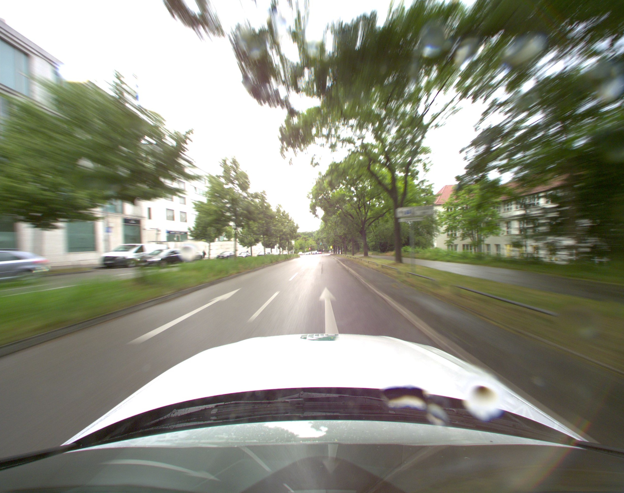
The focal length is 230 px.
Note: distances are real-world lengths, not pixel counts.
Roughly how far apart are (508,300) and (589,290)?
9.12 feet

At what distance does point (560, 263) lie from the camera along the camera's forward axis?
32.2 ft

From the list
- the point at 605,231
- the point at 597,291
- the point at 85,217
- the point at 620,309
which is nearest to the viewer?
the point at 620,309

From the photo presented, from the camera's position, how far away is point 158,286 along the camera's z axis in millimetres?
7900

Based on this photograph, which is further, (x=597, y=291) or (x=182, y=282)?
(x=182, y=282)

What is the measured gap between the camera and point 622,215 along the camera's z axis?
7.14 m

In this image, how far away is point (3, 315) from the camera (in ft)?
13.9

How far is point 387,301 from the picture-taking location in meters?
6.12

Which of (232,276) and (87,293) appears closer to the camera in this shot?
(87,293)

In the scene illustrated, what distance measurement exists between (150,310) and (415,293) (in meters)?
7.33

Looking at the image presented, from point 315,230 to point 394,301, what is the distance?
55.8 metres

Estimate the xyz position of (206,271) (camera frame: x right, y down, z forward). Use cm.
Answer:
(-509, 121, 1080)

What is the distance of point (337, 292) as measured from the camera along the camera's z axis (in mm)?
7697

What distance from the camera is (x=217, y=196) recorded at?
49.6ft

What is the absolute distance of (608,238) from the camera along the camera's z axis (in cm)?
954

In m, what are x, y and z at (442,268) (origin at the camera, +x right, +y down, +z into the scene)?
(6.14, 1.13, 11.34)

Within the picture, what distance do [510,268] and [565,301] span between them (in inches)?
288

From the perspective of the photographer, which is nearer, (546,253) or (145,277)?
(145,277)

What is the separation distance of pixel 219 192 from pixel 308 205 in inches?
391

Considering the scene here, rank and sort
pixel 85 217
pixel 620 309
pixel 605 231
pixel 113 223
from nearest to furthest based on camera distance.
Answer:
pixel 620 309 < pixel 605 231 < pixel 85 217 < pixel 113 223

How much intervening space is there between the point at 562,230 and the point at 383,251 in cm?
3048

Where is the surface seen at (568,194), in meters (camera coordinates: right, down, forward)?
(11.36, -2.27, 10.54)

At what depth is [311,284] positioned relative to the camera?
9.43m
